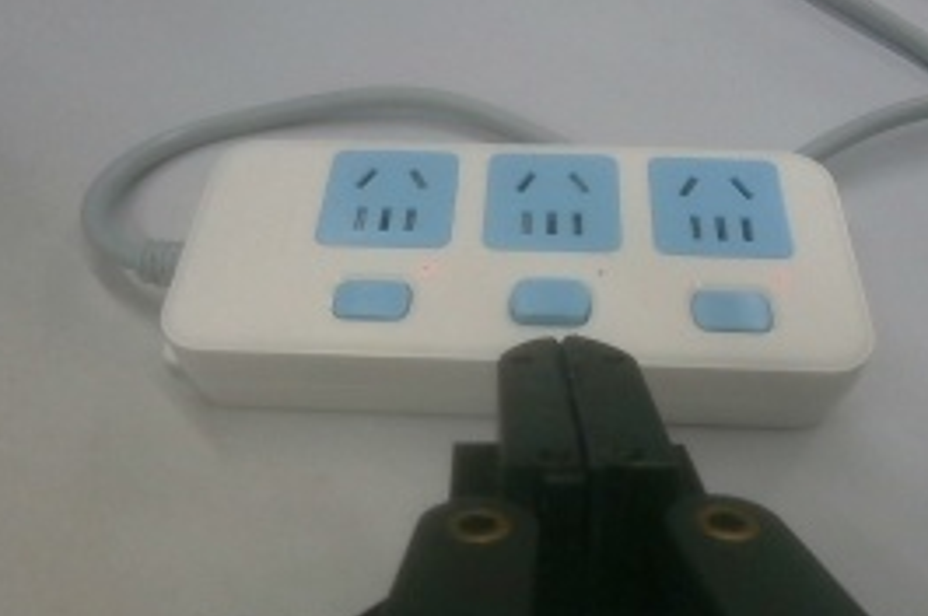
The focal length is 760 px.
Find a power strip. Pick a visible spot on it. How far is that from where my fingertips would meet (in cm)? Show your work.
Where the fingertips would meet: pixel (552, 394), depth ≈ 11.2 cm
Power strip: pixel (383, 260), depth ≈ 18.7 cm
Ahead = object depth - fingertip depth = 18.7 - 11.2 = 7.5 cm
Right of the fingertips ≈ -3.5 cm
Down from the fingertips ≈ -2.8 cm
Total distance = √(ahead² + right² + down²) = √(7.5² + (-3.5)² + (-2.8)²) = 8.7 cm
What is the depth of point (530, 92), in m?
0.26
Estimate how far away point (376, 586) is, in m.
0.17
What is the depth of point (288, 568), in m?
0.17
